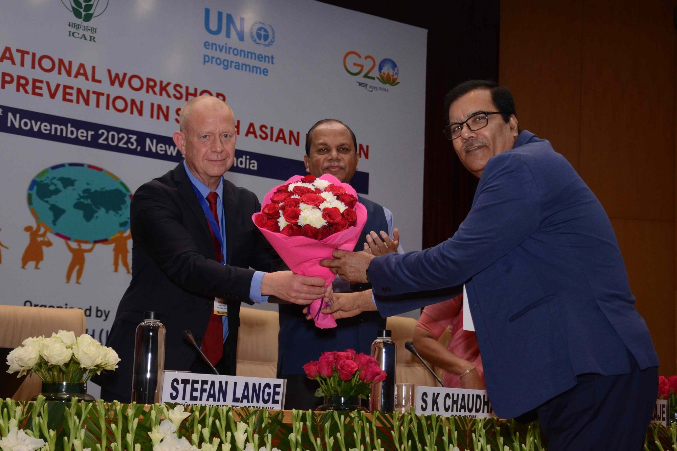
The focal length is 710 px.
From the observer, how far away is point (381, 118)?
5.27m

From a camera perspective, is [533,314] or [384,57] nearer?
[533,314]

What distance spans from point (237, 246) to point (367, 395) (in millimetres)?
869

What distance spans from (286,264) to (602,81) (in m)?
4.79

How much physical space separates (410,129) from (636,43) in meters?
2.58

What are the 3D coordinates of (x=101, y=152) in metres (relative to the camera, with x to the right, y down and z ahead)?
(-1.41, -0.43, 4.19)

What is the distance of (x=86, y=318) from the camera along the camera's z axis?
161 inches

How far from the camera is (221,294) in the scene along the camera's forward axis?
7.70ft

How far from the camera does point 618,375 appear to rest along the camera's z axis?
4.82ft

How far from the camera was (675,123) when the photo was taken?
652cm

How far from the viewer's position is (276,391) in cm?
182

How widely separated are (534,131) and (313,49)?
89.5 inches

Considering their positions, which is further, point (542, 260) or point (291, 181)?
point (291, 181)

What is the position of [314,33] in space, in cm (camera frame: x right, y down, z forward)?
(-17, -138, 505)

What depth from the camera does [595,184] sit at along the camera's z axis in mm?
6266

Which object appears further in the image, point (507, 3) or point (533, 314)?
point (507, 3)

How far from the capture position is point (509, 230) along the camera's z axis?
5.26 ft

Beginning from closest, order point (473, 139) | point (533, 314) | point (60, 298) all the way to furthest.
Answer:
point (533, 314) < point (473, 139) < point (60, 298)

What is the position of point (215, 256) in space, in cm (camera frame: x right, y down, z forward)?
(-44, 11, 255)

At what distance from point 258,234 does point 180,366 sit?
2.14ft

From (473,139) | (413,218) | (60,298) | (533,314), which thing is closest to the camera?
(533,314)

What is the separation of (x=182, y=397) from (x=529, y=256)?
0.86 m

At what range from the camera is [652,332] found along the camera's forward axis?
20.3 feet
